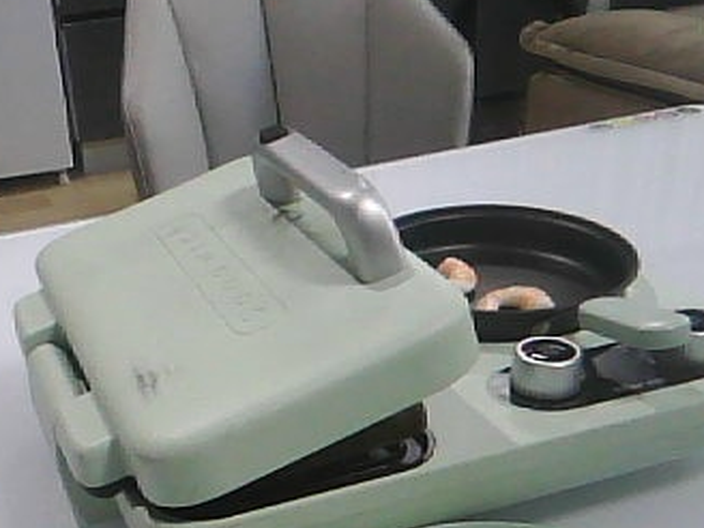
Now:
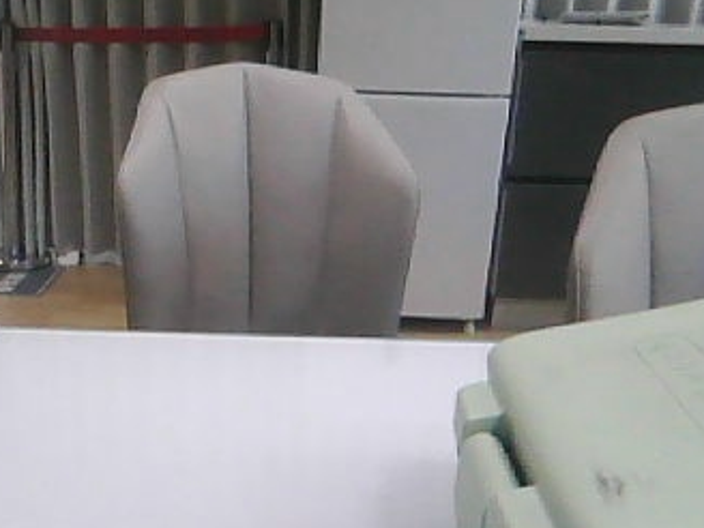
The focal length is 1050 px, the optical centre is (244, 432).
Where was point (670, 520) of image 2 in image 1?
[196, 403]
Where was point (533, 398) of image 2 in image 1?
[77, 302]
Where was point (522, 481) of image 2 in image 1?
[84, 385]
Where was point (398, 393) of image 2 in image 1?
out of view
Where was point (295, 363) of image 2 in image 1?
out of view
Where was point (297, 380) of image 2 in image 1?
out of view
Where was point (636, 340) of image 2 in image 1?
[158, 225]
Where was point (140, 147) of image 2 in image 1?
out of view
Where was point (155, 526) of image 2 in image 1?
out of view
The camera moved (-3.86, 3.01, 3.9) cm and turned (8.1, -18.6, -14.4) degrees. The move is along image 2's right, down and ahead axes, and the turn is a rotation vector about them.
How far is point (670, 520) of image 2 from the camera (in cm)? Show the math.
In image 1: (196, 403)
Lens distortion: small
Without the rotation = (196, 403) rotated by (-8.1, 18.6, 14.4) degrees = (532, 586)
Parallax in x = 532 - 670 = -138 px
Pixels from centre = 532 - 244 = 288 px
Depth = (focal length * move right - pixels from centre * move ahead) / parallax = (1050 * (-3.86) - 288 * 3.9) / (-138) = (-4053 - 1123.2) / (-138) = -5176.2 / (-138) = 37.5 cm
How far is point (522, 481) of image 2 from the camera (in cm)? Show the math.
In image 1: (84, 385)
Lens distortion: small
Without the rotation = (84, 385) rotated by (-8.1, 18.6, 14.4) degrees = (423, 538)
Parallax in x = 423 - 522 = -99 px
Pixels from centre = 423 - 244 = 179 px
Depth = (focal length * move right - pixels from centre * move ahead) / parallax = (1050 * (-3.86) - 179 * 3.9) / (-99) = (-4053 - 698.1) / (-99) = -4751.1 / (-99) = 48.0 cm
